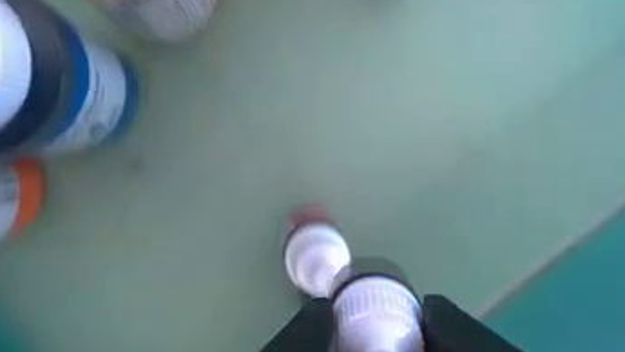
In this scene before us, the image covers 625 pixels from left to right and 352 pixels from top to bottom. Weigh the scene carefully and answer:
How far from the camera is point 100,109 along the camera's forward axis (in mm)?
146

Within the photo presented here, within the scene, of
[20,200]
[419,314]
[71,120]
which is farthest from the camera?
[20,200]

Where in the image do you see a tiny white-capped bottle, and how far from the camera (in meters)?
(377, 318), 0.089 meters

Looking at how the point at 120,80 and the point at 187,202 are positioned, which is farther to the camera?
the point at 187,202

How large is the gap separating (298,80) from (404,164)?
43 millimetres

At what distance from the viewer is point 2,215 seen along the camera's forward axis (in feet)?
0.493

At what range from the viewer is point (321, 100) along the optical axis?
0.614 ft

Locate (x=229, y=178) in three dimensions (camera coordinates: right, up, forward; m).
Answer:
(-0.026, -0.001, 0.185)

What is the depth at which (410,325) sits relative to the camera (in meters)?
0.089

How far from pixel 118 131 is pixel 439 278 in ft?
0.371

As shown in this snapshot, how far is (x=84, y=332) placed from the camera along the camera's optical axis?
184mm

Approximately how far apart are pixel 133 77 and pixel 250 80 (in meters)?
0.035

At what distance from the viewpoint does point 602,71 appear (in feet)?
0.646

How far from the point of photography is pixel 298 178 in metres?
0.188

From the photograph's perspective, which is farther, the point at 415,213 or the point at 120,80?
the point at 415,213

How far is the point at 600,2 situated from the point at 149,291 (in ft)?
0.566

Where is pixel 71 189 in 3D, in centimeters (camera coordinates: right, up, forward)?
(-7.4, -0.4, 18.0)

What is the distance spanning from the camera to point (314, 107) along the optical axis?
0.187 metres
